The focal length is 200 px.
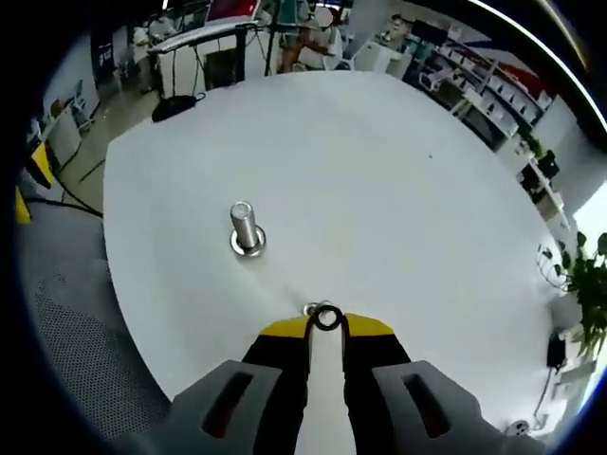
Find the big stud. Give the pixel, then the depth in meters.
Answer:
[244,228], 0.159 meters

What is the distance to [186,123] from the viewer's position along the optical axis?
0.297m

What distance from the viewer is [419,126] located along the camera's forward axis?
459 millimetres

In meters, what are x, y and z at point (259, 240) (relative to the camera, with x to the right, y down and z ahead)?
(-0.055, 0.012, 0.192)

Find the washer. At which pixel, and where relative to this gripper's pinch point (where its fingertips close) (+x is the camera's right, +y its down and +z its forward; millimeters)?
(327, 318), offset (0, 32, 53)

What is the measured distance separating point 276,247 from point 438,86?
193.20 inches

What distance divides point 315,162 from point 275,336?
0.253 m

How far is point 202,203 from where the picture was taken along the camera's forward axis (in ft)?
0.718

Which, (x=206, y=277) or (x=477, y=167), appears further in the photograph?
(x=477, y=167)

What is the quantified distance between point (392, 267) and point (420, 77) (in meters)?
4.468

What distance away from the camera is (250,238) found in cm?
17.6

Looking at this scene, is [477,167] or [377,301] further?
[477,167]

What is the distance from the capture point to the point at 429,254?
24.3 centimetres

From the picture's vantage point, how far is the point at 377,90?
55.2 cm

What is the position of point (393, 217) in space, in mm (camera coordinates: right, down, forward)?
(106, -14, 262)

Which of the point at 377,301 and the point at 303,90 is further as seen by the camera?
the point at 303,90

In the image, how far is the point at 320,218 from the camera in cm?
23.8

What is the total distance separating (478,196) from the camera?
35.7 cm

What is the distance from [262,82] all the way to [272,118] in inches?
8.95
